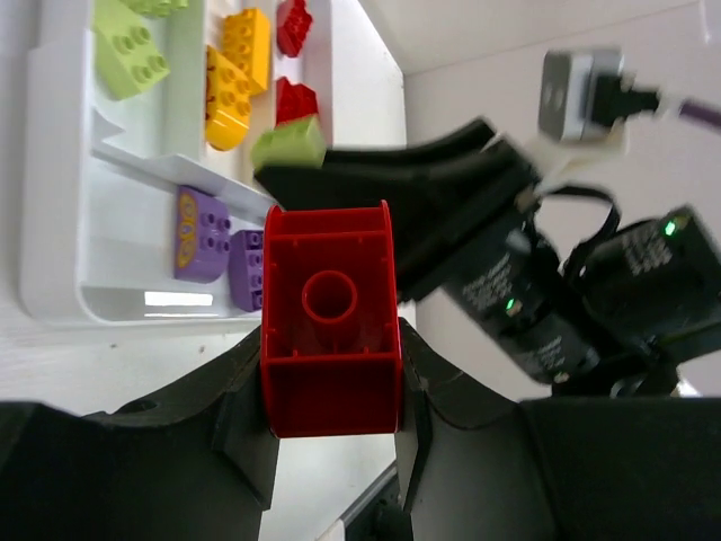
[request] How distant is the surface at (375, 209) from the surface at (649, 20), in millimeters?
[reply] 897
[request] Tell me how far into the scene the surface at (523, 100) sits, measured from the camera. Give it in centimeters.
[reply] 82.0
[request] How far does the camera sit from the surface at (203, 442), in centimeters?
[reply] 6.3
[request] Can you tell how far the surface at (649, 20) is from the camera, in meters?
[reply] 0.749
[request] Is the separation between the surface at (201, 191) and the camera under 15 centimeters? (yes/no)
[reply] No.
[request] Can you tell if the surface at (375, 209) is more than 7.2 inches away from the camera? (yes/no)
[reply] No.
